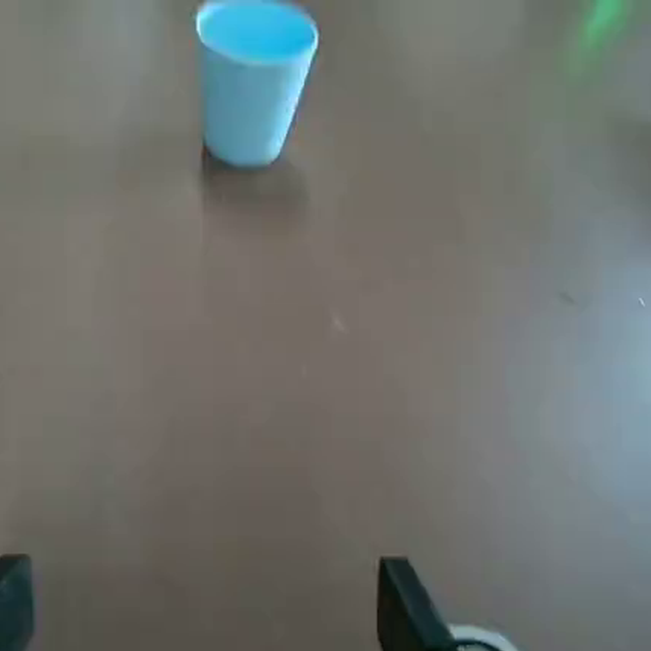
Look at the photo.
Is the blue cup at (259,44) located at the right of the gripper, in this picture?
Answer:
yes
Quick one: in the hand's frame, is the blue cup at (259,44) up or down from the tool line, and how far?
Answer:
240 millimeters up
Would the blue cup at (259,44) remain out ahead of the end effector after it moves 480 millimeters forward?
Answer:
no
